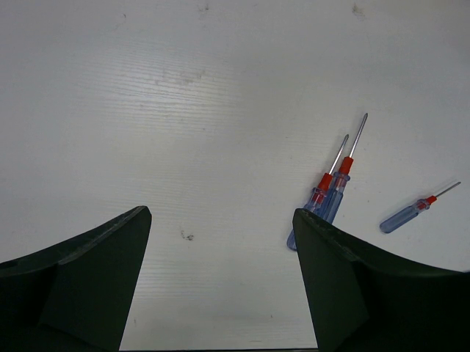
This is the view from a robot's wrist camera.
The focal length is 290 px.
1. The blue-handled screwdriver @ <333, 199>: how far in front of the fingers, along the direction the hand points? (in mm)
123 millimeters
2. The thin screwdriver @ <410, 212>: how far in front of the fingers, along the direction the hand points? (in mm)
122 millimeters
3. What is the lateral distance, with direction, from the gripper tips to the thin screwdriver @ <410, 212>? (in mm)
right: 235 millimeters
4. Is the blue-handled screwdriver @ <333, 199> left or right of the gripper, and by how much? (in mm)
right: 129 millimeters
